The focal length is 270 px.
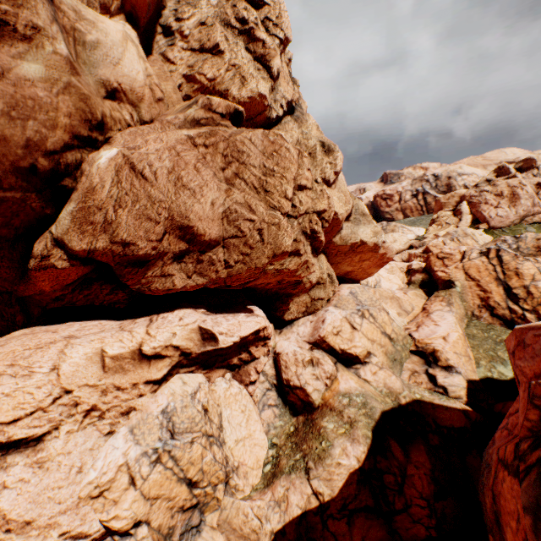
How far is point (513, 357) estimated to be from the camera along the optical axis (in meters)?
10.5

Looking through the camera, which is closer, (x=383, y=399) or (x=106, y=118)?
(x=106, y=118)

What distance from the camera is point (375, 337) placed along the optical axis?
18953 mm

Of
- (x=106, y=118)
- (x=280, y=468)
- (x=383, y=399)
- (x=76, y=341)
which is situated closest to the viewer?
(x=76, y=341)

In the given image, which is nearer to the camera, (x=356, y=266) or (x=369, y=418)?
(x=369, y=418)

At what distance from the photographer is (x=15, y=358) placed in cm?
974

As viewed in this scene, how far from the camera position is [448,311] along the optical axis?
2330 centimetres

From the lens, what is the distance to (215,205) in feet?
40.2

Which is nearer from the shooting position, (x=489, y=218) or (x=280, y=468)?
(x=280, y=468)

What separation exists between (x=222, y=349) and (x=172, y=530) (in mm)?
7489

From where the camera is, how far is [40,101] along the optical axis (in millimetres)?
9242

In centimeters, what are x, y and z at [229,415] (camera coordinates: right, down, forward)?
(-228, 806, 1505)

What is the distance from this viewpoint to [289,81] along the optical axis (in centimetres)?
1944

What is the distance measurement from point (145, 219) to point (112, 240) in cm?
155

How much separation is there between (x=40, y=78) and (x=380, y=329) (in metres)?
21.7

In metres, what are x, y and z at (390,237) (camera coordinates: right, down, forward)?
(18.53, -5.17, 41.91)

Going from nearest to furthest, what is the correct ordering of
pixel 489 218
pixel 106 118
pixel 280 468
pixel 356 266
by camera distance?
pixel 106 118 → pixel 280 468 → pixel 356 266 → pixel 489 218

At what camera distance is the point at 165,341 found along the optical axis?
39.6ft

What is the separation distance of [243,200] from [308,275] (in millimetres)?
9005

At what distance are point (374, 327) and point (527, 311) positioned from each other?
12757mm

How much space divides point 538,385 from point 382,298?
17140mm

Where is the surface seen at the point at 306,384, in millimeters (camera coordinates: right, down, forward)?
(2254, 7132, 16969)

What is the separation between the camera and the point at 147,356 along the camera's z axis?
38.2 ft
